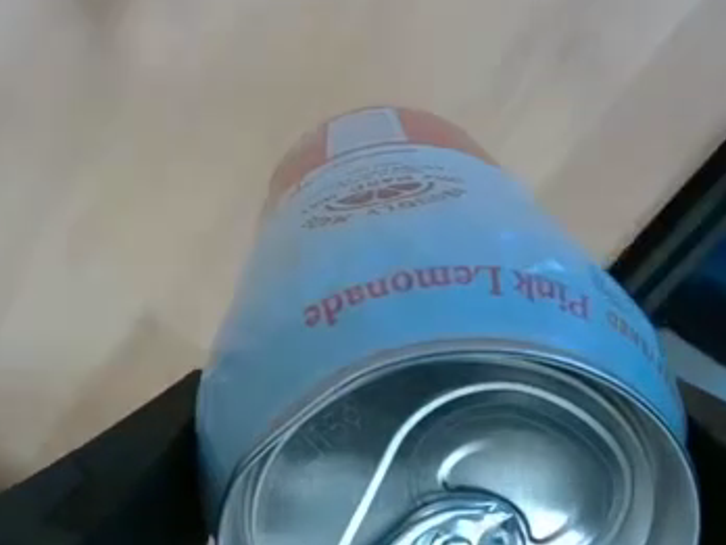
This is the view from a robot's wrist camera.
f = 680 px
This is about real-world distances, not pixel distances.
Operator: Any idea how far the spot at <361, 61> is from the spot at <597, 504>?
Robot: 0.193 metres
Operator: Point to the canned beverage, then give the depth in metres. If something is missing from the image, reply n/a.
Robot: <449, 462>, 0.084 metres
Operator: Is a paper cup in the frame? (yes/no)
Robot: no
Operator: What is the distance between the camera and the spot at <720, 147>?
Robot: 0.273 metres
